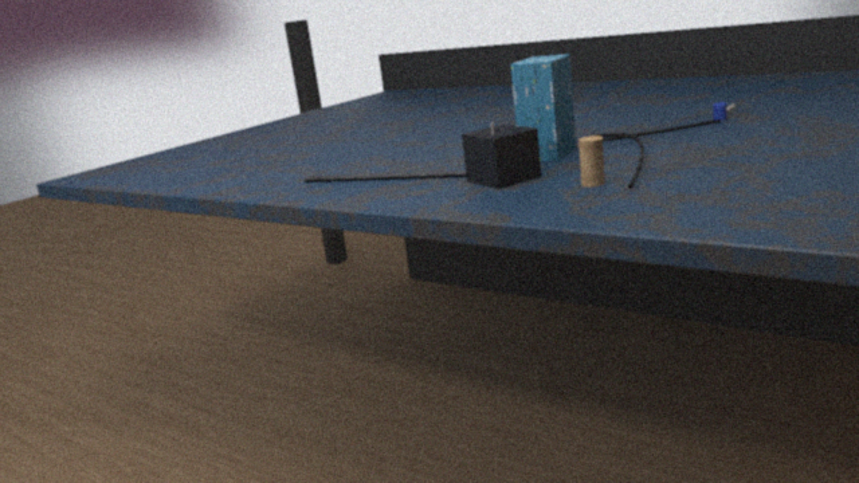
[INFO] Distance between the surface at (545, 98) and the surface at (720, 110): 14.0 inches
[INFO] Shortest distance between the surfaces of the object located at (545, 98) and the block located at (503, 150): 2.1 inches
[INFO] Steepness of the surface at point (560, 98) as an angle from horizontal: 90°
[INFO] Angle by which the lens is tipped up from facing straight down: 72°
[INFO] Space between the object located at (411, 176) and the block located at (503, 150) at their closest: 0.4 inches
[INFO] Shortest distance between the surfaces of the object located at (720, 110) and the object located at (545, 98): 10.6 inches
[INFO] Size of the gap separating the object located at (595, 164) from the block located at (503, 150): 3.0 inches
